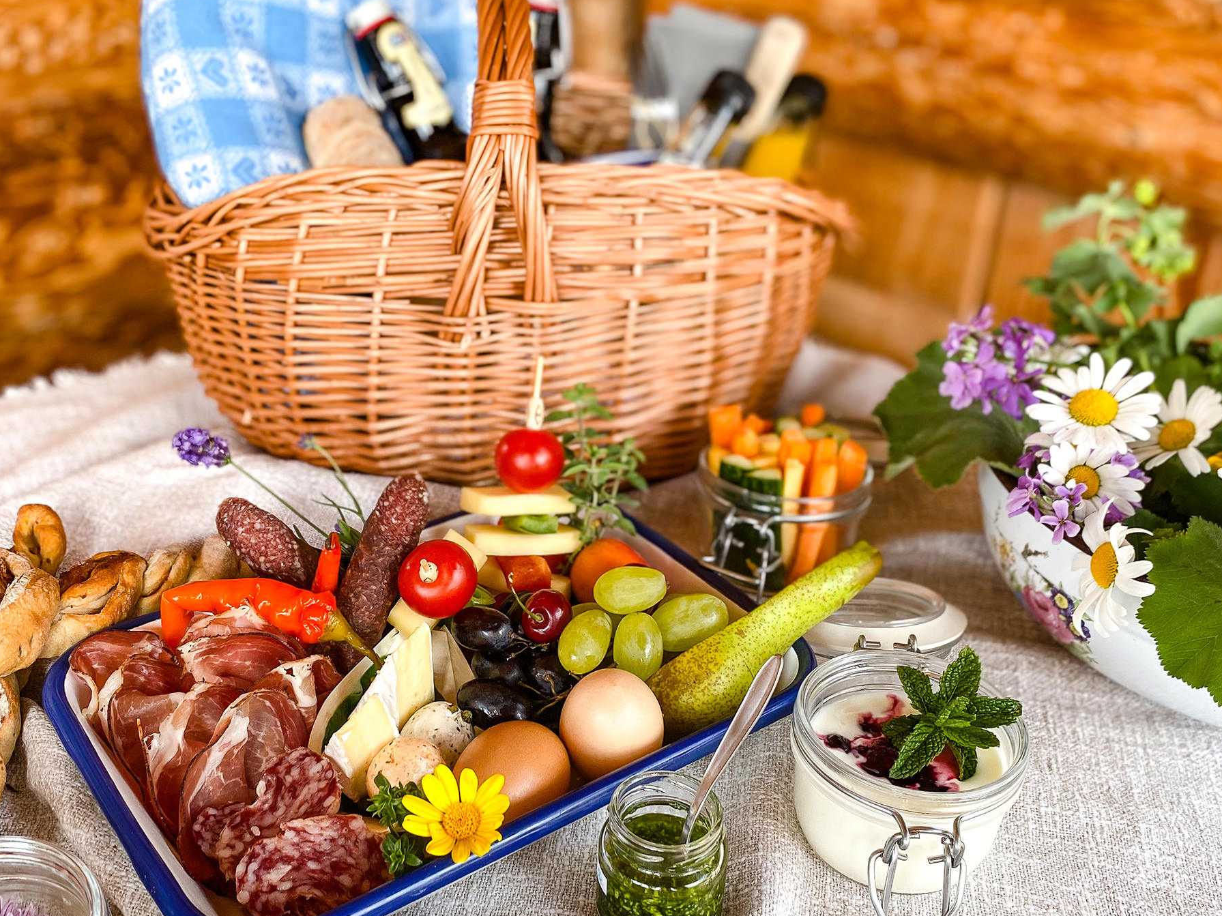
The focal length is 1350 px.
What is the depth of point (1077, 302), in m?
0.844
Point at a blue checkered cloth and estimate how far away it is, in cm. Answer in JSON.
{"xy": [278, 36], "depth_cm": 88.0}
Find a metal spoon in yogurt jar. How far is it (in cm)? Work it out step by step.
Location: (735, 736)
Edges: (682, 841), (779, 655)
Size in the image = sqrt((779 - 682)**2 + (841 - 655)**2) = 210 px
Real size ~ 8.9 cm
Depth = focal length * real size / size in the image = 1350 * 8.9 / 210 = 57.2 cm
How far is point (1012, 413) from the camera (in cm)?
69.2
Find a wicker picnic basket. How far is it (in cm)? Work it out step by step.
Location: (492, 288)
Edges: (181, 309), (825, 268)
Size in the image = sqrt((825 - 181)**2 + (309 - 268)**2) = 645 px
Real size ~ 37.5 cm
Depth = focal length * real size / size in the image = 1350 * 37.5 / 645 = 78.5 cm
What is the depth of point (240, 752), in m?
0.562
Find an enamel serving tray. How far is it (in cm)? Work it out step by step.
Location: (417, 882)
Edges: (131, 861), (806, 670)
Size in the image = sqrt((806 - 131)**2 + (861 - 670)**2) = 702 px
Real size ~ 28.2 cm
Depth = focal length * real size / size in the image = 1350 * 28.2 / 702 = 54.2 cm
